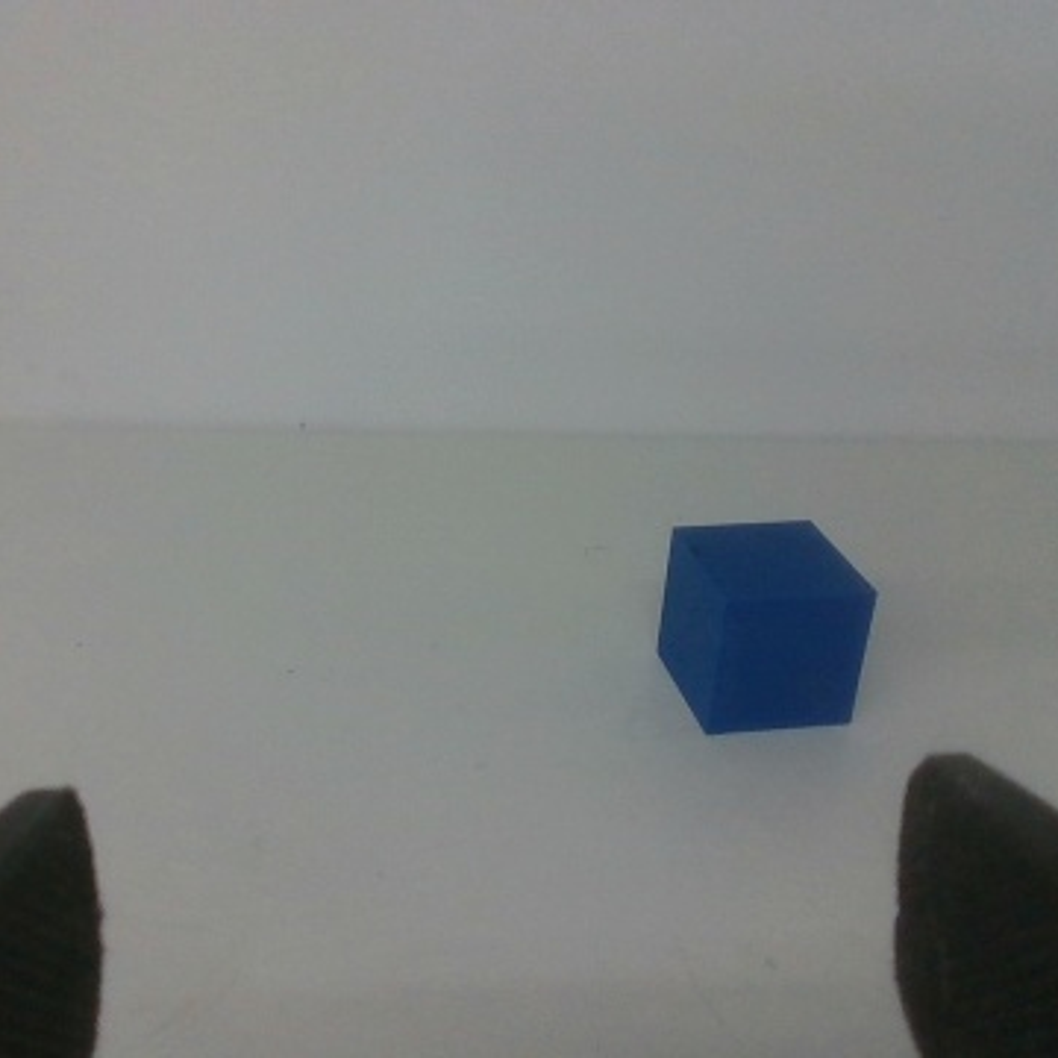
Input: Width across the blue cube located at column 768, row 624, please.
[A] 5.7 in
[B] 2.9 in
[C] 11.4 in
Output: [B]
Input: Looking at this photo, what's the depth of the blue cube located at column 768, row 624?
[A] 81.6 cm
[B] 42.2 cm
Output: [B]
